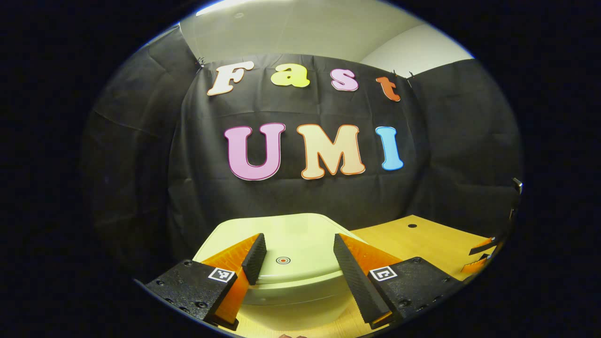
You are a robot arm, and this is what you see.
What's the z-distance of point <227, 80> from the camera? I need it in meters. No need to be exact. 0.65 m
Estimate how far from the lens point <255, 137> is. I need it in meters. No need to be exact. 0.67 m
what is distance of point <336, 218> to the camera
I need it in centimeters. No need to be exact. 71 cm
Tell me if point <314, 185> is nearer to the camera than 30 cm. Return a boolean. False
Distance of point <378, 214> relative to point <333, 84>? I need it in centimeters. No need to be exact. 91 cm
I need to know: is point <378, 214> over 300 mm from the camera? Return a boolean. True
